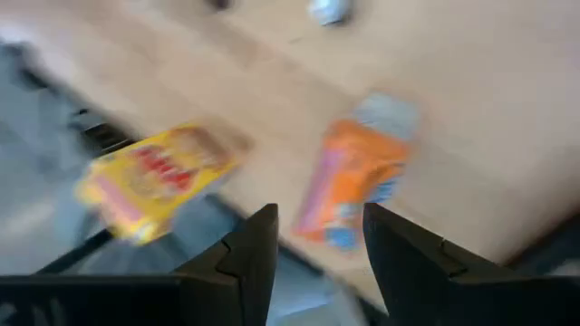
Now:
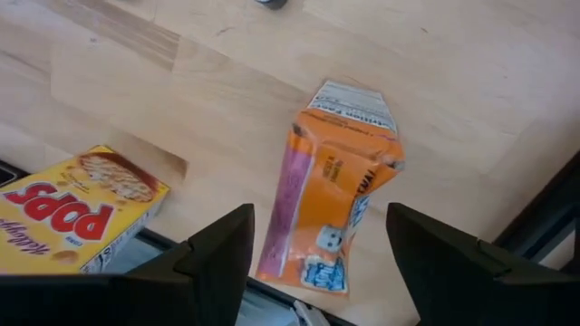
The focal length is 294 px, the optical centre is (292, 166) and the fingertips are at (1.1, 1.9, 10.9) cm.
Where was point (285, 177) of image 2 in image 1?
[319, 164]
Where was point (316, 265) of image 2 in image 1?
[336, 228]
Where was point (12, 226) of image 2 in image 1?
[134, 173]
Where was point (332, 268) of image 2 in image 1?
[345, 233]
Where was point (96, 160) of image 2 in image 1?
[188, 133]
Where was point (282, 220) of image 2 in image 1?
[314, 193]
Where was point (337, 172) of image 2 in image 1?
[356, 166]
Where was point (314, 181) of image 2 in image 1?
[338, 170]
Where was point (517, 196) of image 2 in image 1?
[529, 203]
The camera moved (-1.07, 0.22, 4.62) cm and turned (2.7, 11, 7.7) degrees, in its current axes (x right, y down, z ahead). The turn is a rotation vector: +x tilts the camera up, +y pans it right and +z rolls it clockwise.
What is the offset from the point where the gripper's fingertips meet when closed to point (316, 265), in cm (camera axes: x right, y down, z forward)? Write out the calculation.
Match in image 1: (336, 228)
Lens distortion: small
With the camera's turn undone = (336, 228) rotated by (-2.7, -11, -7.7) degrees = (288, 239)
Shift in x = 288 − 316 = -28 px
Pixels from centre = 288 − 292 = -4 px
Depth = (focal length × move right − pixels from centre × move ahead) ÷ shift = (294 × (-1.07) − (-4) × 4.62) ÷ (-28) = (-314.58 − (-18.48)) ÷ (-28) = -296.1 ÷ (-28) = 10.6 cm
Right of the camera = (x − centre x) × depth ÷ focal length = (316 − 292) × 10.6 ÷ 294 = 0.9 cm
Down from the camera = (y − centre y) × depth ÷ focal length = (265 − 166) × 10.6 ÷ 294 = 3.6 cm
From the fingertips = (right, down, depth) − fingertips = (0.9, 3.6, 10.6) − (1.1, 1.9, 10.9) = (-0.2, 1.7, -0.3) cm
Would closing now pinch that exact spot? maybe
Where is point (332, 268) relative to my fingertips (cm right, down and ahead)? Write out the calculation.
Match in image 1: (345, 233)
Lens distortion: small
With the camera's turn undone = (345, 233) rotated by (-2.7, -11, -7.7) degrees = (298, 242)
Shift in x = 298 − 332 = -34 px
Pixels from centre = 298 − 292 = 6 px
Depth = (focal length × move right − pixels from centre × move ahead) ÷ shift = (294 × (-1.07) − 6 × 4.62) ÷ (-34) = (-314.58 − 27.72) ÷ (-34) = -342.3 ÷ (-34) = 10.1 cm
Right of the camera = (x − centre x) × depth ÷ focal length = (332 − 292) × 10.1 ÷ 294 = 1.4 cm
Down from the camera = (y − centre y) × depth ÷ focal length = (268 − 166) × 10.1 ÷ 294 = 3.5 cm
From the fingertips = (right, down, depth) − fingertips = (1.4, 3.5, 10.1) − (1.1, 1.9, 10.9) = (0.3, 1.6, -0.8) cm
Would closing now pinch that exact spot? maybe
